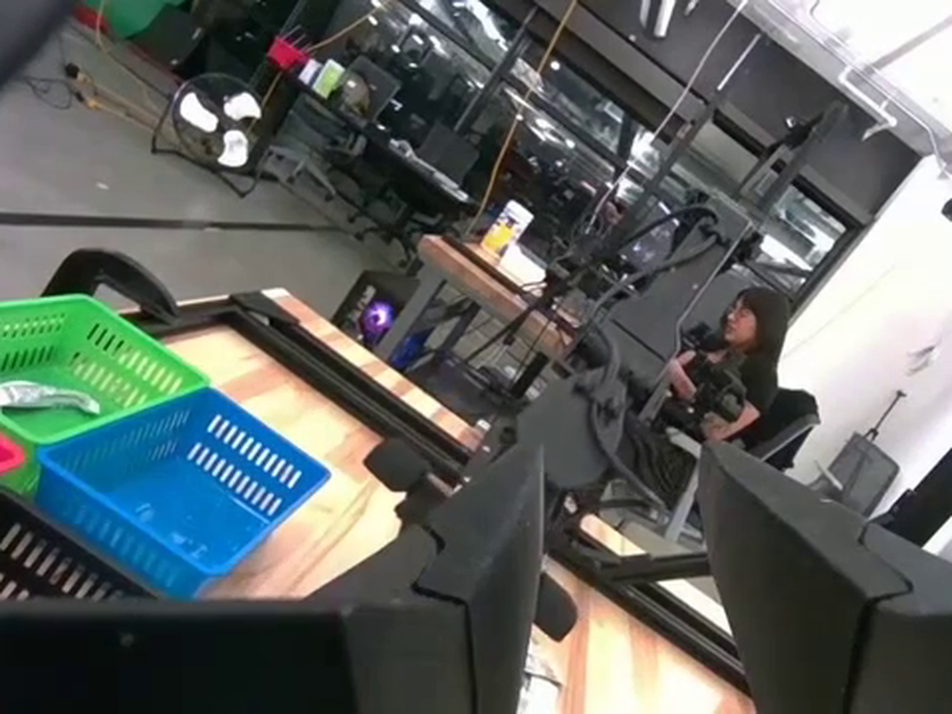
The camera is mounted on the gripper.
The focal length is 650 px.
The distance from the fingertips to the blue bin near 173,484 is 44 cm.
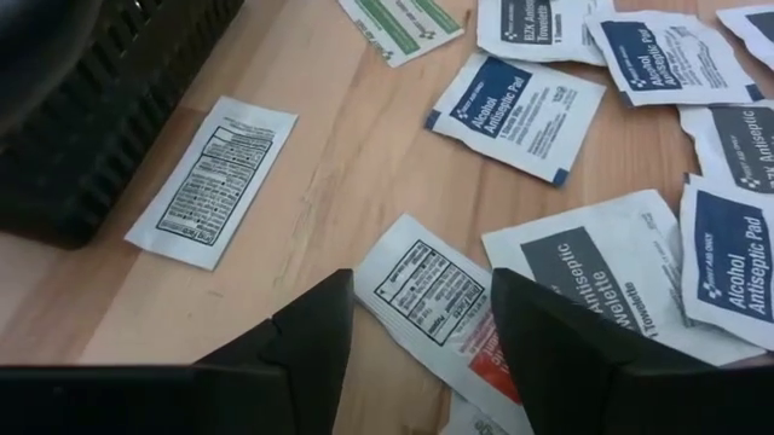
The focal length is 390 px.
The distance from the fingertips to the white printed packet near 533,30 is 12 cm.
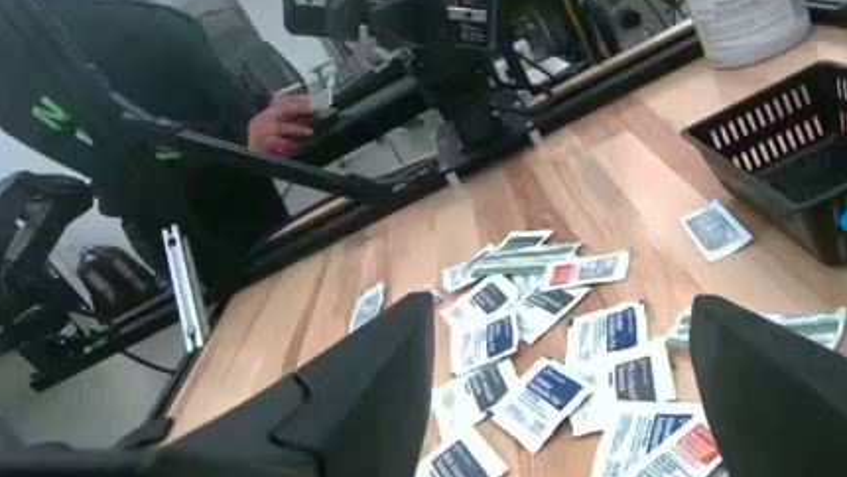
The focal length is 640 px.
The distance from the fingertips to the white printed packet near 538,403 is 25 cm.
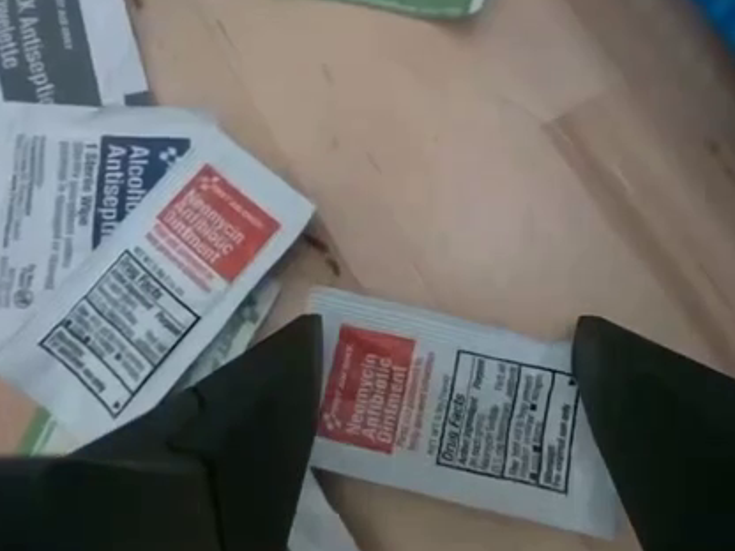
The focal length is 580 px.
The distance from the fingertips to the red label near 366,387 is 2 cm.
